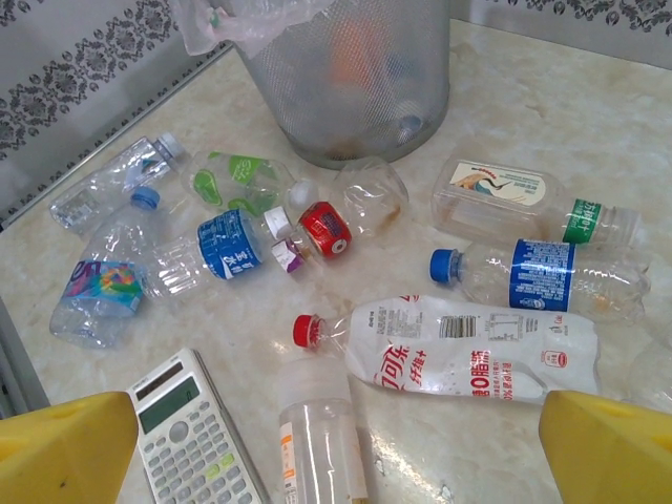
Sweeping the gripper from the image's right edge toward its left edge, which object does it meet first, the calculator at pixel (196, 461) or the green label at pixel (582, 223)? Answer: The green label.
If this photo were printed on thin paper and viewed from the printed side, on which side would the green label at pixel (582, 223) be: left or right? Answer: Right.
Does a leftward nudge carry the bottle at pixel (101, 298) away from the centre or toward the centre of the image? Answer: Away from the centre.
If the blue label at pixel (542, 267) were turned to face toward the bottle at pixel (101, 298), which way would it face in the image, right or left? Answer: Left.
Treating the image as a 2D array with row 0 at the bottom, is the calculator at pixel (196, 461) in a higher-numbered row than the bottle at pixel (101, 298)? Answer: No.
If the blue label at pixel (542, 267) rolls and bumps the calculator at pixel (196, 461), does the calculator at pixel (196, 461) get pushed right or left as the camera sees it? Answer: Left.
